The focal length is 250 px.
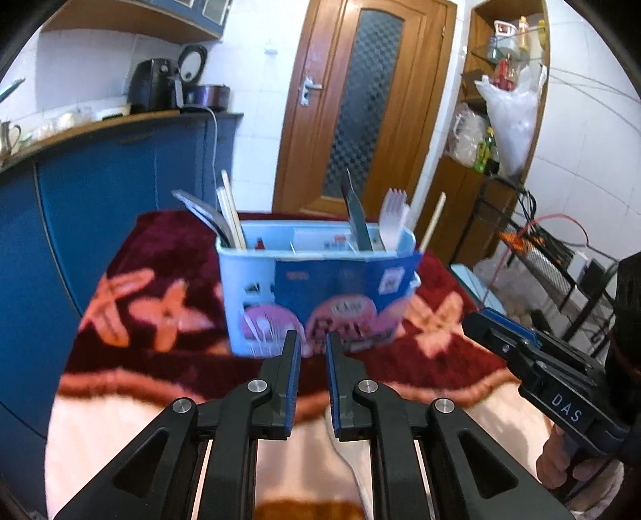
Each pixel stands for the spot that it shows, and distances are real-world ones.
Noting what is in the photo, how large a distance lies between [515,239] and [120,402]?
2.333 ft

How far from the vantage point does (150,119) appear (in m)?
0.53

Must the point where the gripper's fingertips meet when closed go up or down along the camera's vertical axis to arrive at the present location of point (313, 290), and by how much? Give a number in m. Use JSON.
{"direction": "up", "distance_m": 0.022}

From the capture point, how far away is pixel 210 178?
1.16 m

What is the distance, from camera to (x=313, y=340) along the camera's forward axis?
0.22m

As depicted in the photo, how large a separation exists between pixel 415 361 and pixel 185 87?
59.16 inches

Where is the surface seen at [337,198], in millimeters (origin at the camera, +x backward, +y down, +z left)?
(-1484, -469, -136)

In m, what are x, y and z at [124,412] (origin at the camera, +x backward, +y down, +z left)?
(-0.137, 0.118, 0.161)

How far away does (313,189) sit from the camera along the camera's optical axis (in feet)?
4.76

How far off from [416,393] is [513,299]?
0.49 meters

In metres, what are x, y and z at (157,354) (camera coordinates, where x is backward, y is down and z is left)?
(-0.194, 0.078, 0.151)

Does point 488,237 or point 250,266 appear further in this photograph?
point 488,237

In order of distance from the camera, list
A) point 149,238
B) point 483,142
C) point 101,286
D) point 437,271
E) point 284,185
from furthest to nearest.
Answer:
point 284,185 → point 483,142 → point 437,271 → point 149,238 → point 101,286

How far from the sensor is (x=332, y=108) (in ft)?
3.80

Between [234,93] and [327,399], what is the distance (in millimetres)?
1585

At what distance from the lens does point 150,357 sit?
0.621 ft

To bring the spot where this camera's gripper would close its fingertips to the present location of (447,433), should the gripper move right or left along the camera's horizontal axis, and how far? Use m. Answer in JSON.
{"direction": "right", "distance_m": 0.037}

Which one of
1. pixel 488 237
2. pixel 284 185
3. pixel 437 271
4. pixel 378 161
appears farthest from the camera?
pixel 284 185

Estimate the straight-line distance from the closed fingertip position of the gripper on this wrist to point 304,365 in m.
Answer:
0.11

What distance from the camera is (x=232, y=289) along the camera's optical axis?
18.7cm

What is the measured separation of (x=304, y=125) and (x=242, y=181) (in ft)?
1.74

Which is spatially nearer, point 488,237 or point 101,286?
point 101,286

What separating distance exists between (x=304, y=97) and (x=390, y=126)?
1.697 feet

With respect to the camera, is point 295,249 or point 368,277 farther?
point 295,249

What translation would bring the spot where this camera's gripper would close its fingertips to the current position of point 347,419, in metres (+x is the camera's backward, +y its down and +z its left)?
(0.066, 0.009, -0.010)

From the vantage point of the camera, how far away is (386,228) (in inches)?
8.71

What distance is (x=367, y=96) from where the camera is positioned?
3.628 ft
